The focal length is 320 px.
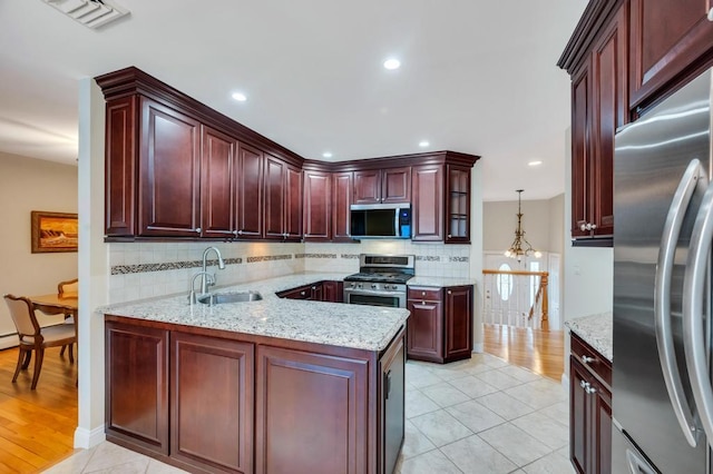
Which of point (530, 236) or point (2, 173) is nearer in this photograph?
point (2, 173)

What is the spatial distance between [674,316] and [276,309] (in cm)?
190

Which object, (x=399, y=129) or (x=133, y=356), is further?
(x=399, y=129)

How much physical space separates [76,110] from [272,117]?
1.68 metres

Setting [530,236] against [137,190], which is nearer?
[137,190]

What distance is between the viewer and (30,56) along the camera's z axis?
1.94 meters

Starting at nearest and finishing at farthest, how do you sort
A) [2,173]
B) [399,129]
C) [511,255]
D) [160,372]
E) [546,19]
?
[546,19], [160,372], [399,129], [2,173], [511,255]

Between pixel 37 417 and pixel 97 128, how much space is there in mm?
2376

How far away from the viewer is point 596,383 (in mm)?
1436

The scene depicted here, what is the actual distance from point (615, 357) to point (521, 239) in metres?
7.85

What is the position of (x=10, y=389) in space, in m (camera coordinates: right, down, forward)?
(-3.29, 1.46, 3.07)

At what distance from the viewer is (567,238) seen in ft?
10.4

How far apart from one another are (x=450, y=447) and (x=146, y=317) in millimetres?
2204

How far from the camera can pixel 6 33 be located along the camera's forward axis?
173cm

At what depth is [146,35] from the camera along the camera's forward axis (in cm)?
174

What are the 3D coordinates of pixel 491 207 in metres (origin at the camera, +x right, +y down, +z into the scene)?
(3.61, -0.79, 8.60)

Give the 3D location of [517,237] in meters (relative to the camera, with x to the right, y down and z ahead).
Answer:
(4.09, 0.01, 8.20)

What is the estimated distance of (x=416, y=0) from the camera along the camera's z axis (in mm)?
1463

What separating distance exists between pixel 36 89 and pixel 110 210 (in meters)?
1.14

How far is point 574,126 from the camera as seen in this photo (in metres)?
1.78

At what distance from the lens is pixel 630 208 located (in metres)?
1.00

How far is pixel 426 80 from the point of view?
218 cm

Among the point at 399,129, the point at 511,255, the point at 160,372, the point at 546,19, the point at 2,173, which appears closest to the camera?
the point at 546,19
